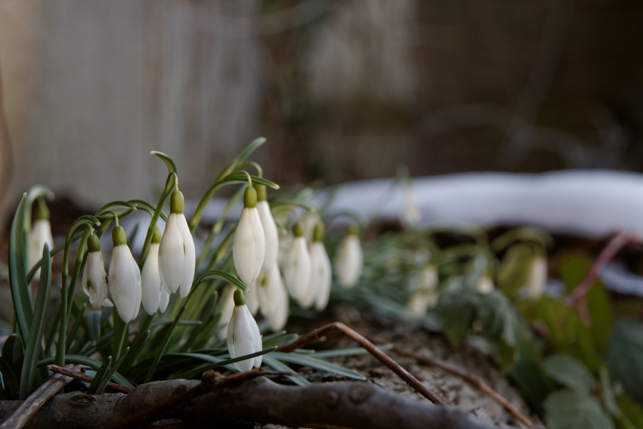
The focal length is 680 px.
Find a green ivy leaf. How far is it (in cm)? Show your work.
Location: (568, 372)
Edges: (545, 359), (592, 385)
Size in the image = sqrt((592 - 545)^2 + (385 - 359)^2) = 54 px
Real size ≈ 2.2 cm
Depth = focal length * real size / size in the image = 680 * 2.2 / 54 = 27.7 cm
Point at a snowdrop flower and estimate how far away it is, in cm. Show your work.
Location: (176, 249)
Edges: (176, 189), (181, 297)
Size in the image = sqrt((181 - 176)^2 + (297 - 189)^2) = 108 px
Real size ≈ 2.9 cm
Depth = focal length * real size / size in the image = 680 * 2.9 / 108 = 18.3 cm
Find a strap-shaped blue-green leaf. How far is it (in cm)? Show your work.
Location: (37, 326)
Edges: (24, 398), (48, 245)
Size in the image = sqrt((48 - 24)^2 + (398 - 245)^2) = 155 px
Real size ≈ 4.3 cm
Depth = focal length * real size / size in the image = 680 * 4.3 / 155 = 18.9 cm
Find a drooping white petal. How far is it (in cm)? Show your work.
Location: (188, 258)
Edges: (184, 216), (187, 295)
Size in the image = sqrt((187 - 184)^2 + (295 - 216)^2) = 79 px
Real size ≈ 2.2 cm
Depth = focal length * real size / size in the image = 680 * 2.2 / 79 = 18.9 cm
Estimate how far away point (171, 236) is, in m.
0.183
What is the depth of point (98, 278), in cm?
18.4
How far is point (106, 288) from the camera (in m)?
0.186
